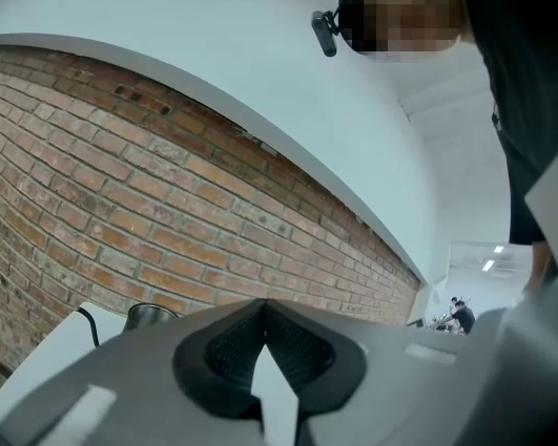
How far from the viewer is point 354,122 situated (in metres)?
0.599

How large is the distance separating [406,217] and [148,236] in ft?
4.300

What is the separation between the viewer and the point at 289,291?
581mm

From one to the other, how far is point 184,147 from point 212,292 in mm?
443

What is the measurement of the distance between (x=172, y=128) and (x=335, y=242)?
0.765 metres

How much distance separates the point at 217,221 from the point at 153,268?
222mm

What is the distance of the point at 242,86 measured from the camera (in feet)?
1.111

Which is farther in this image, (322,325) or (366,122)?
(366,122)

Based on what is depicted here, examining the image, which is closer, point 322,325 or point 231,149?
point 322,325

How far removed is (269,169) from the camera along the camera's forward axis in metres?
0.537

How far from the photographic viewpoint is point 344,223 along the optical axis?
746mm

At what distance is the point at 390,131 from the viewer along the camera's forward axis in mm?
836

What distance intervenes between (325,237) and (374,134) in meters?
0.591

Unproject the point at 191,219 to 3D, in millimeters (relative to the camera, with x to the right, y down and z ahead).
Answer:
(-243, -9, 406)

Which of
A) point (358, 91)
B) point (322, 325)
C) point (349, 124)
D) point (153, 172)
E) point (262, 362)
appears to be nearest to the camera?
point (322, 325)

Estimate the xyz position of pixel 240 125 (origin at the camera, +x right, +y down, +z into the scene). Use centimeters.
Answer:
(-11.4, -30.0, 43.2)

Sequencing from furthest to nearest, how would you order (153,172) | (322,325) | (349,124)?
1. (349,124)
2. (153,172)
3. (322,325)

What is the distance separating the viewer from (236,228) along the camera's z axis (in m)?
0.477

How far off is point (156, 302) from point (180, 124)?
531 mm

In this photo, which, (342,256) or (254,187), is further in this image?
(342,256)

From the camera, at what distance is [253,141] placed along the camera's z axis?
50.4 cm

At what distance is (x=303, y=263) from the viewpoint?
615 millimetres

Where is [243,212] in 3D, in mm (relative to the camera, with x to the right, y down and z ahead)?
(-112, -33, 488)
